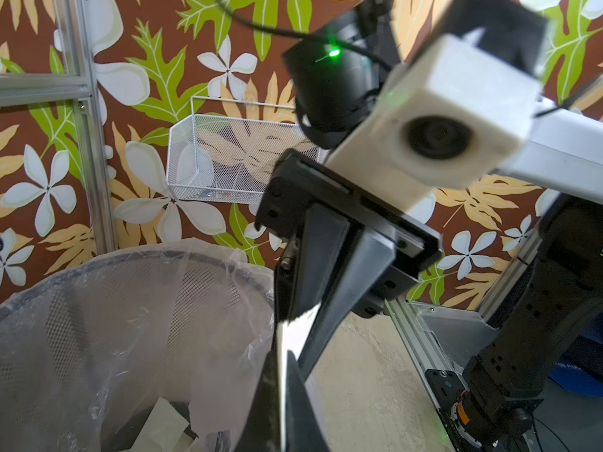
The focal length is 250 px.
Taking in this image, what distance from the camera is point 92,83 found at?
42.8 centimetres

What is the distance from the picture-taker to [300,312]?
11.0cm

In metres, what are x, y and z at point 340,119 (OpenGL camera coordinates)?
(0.026, 0.068, -0.177)

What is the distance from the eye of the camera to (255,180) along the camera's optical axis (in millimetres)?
544

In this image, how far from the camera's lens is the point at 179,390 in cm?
33.9

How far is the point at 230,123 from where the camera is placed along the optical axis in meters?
0.486

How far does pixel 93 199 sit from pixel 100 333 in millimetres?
380

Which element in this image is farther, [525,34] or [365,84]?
[365,84]

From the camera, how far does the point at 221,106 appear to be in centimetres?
47.3

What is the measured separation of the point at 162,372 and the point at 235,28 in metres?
0.508

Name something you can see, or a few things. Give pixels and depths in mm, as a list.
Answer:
- bin [152, 257]: 263 mm

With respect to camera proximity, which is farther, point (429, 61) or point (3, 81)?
point (3, 81)

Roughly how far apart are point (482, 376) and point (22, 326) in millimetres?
587

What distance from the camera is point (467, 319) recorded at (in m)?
0.753

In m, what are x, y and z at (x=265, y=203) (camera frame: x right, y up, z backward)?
(-0.021, 0.012, -0.142)

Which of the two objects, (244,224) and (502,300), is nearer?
(244,224)

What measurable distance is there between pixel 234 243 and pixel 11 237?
38.6 centimetres

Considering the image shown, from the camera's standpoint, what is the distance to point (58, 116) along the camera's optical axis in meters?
0.399
